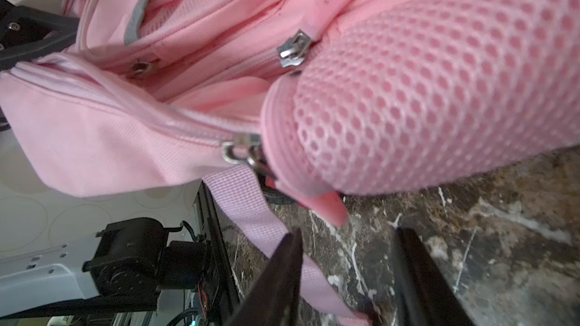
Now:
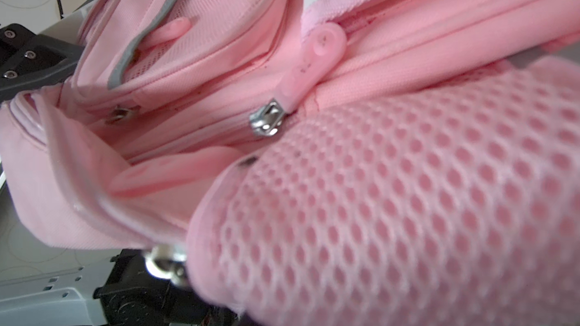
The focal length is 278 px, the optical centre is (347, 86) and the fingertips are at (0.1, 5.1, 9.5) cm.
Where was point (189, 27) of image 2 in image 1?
out of view
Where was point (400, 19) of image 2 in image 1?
out of view
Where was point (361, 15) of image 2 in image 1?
out of view
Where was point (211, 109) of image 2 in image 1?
[233, 52]
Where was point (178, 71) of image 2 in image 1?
[198, 21]
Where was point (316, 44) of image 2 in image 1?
out of view
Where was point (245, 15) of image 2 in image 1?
out of view
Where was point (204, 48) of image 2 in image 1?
out of view
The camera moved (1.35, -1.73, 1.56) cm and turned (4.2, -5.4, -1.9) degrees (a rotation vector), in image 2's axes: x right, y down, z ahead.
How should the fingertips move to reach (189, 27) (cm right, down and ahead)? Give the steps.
Match in image 1: out of view, so can't triangulate
Estimated depth ≈ 14.9 cm
Right of the camera ≈ -8.5 cm
Down from the camera ≈ -2.9 cm
From the fingertips = (right, down, depth) - fingertips = (-8.5, -2.9, 14.9) - (0.1, 5.1, 9.5) = (-8.6, -8.0, 5.4) cm
Between the fingers? no
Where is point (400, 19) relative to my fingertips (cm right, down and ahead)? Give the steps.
Match in image 1: out of view, so can't triangulate
Estimated depth ≈ 9.0 cm
Right of the camera ≈ 1.7 cm
Down from the camera ≈ -2.0 cm
From the fingertips = (right, down, depth) - fingertips = (1.7, -2.0, 9.0) - (0.1, 5.1, 9.5) = (1.6, -7.1, -0.5) cm
Between the fingers? no
